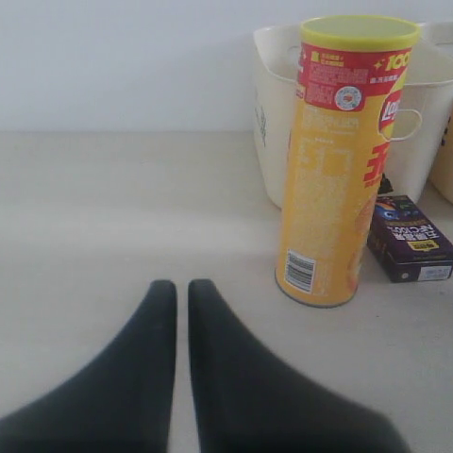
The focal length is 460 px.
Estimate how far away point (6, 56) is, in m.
0.631
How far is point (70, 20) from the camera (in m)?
0.602
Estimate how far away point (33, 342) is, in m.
0.346
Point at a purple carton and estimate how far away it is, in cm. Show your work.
Position in the image: (411, 249)
Edge pixels: (382, 266), (429, 222)
Span in pixels = sqrt((429 - 382)^2 + (266 - 222)^2) = 64 px
Real span: about 5.6 cm
Depth = focal length * real span / span in pixels = 460 * 5.6 / 64 = 40.2 cm
